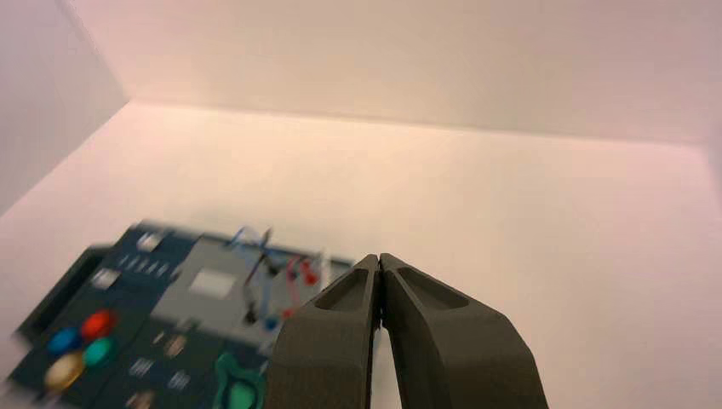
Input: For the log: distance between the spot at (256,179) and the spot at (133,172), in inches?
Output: about 10.1 inches
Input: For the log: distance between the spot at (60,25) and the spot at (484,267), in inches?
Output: about 34.7 inches
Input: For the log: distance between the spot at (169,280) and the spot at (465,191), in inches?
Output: about 16.3 inches
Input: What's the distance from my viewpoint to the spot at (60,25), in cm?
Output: about 69.2 centimetres
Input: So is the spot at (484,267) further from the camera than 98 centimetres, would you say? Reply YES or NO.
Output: NO
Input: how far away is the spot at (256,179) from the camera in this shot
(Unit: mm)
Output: about 620 millimetres
